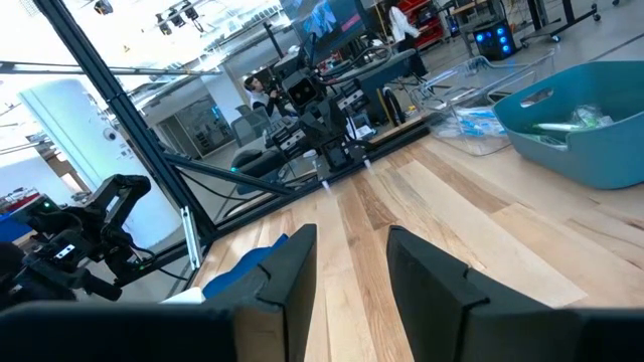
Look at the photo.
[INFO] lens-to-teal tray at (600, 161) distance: 317 millimetres
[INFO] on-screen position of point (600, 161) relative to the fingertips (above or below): Above
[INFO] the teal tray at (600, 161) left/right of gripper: Right
